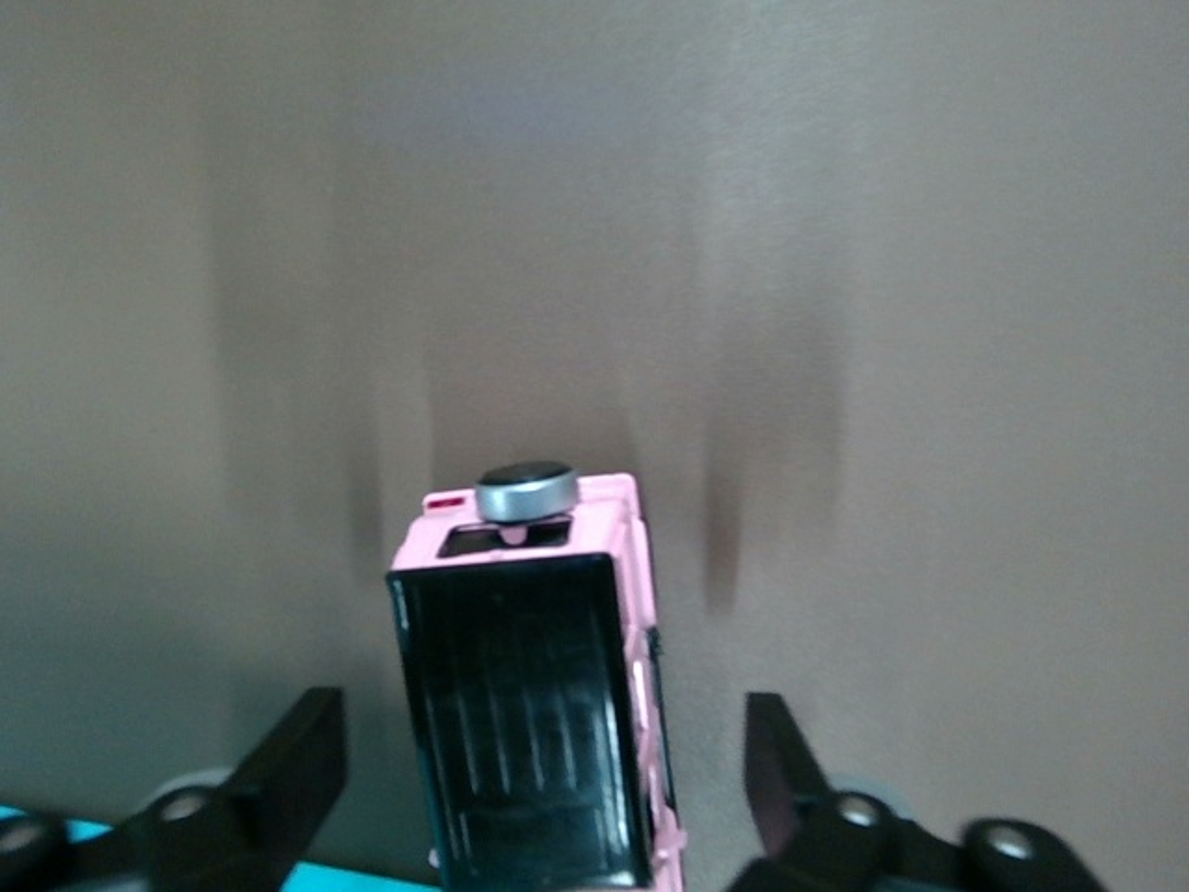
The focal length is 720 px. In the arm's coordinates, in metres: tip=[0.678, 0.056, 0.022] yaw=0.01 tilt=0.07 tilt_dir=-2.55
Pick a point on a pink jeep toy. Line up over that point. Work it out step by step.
Pink jeep toy: pixel (532, 707)
Spot straight below the gripper: (551, 710)
Error right in the image ≈ 0.001 m
Error up in the image ≈ 0.019 m
Image right, in the arm's axes = (cos(yaw), sin(yaw)) = (cos(0.01), sin(0.01)) = (1.000, 0.010)
Image up, in the arm's axes = (-sin(yaw), cos(yaw)) = (-0.010, 1.000)
Move = error right × image right + error up × image up = 0.001 × (1.000, 0.010) + 0.019 × (-0.010, 1.000) = (0.001, 0.019) m
Target = tip + move = (0.678, 0.056) + (0.001, 0.019) = (0.679, 0.075) m
Distance to move = √(0.001² + 0.019²) = 0.019 m
Lined up before moving (within 0.02 m)? 0.019 < 0.02, so yes
